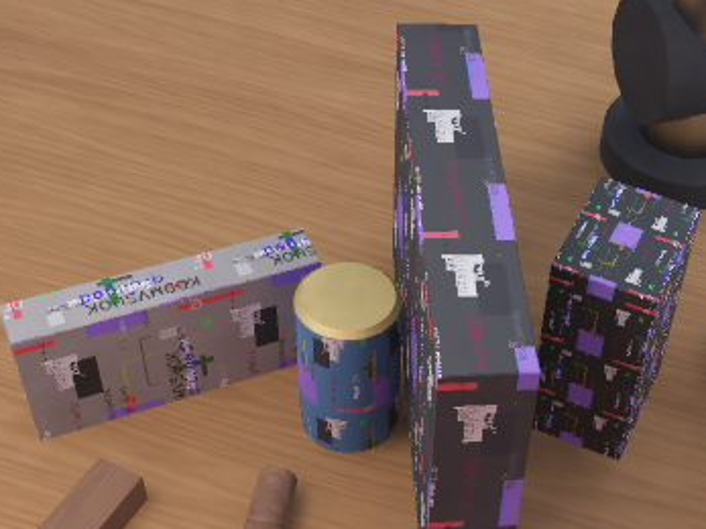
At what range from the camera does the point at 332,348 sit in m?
0.783

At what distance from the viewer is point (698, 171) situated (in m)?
1.012

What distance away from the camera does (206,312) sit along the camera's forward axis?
847mm

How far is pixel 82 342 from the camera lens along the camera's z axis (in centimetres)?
82.5

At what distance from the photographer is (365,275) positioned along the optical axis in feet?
2.650

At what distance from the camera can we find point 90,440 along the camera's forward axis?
2.863 ft

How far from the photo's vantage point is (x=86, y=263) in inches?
38.92

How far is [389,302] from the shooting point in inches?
31.17

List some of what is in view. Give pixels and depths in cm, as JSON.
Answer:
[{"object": "box", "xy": [458, 312], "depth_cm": 66.5}, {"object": "block", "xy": [92, 515], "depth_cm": 80.1}]
